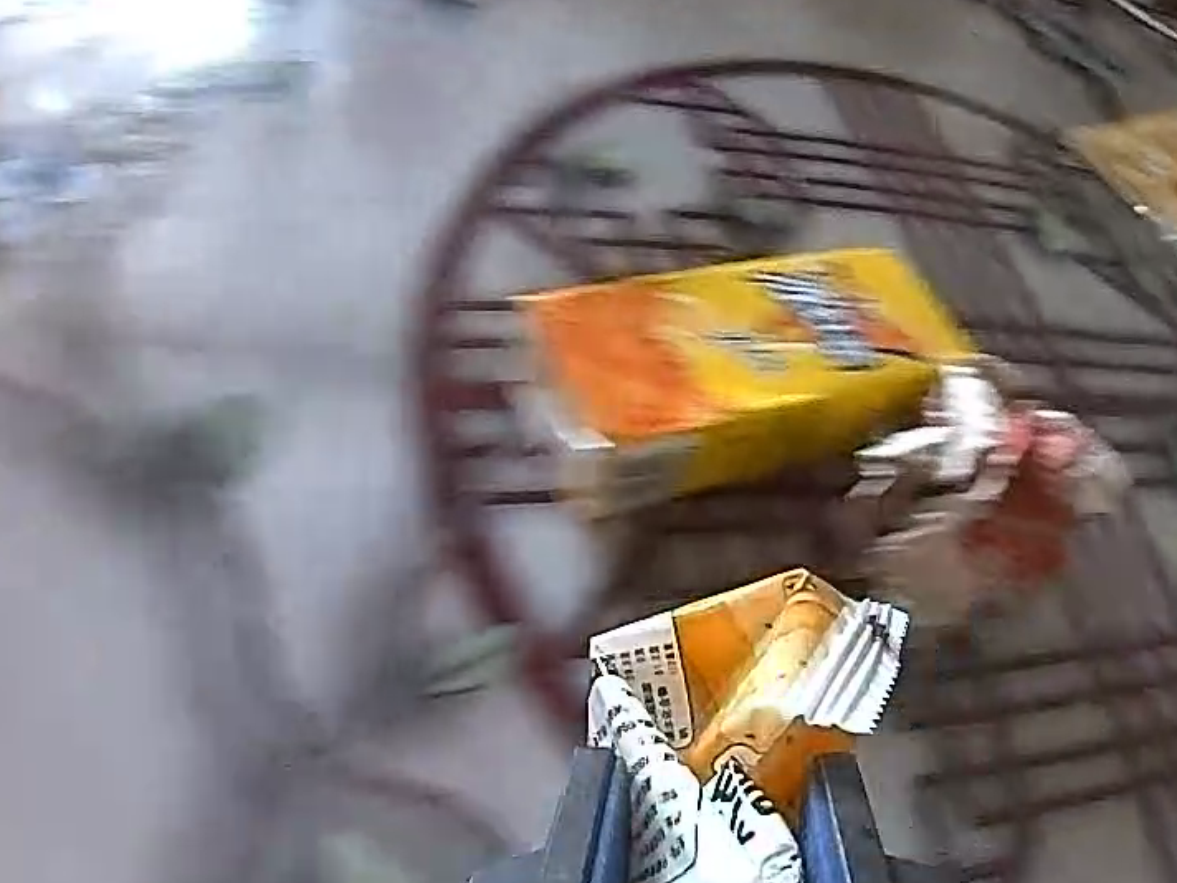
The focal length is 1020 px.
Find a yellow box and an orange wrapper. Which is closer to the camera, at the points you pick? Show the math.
Yellow box: pixel (748, 377), depth: about 28.1 cm
Orange wrapper: pixel (756, 708), depth: about 12.3 cm
Depths: 12.3 < 28.1
Closer to the camera: orange wrapper
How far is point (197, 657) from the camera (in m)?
0.23
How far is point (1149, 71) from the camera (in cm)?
60.2
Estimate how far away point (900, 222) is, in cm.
40.7
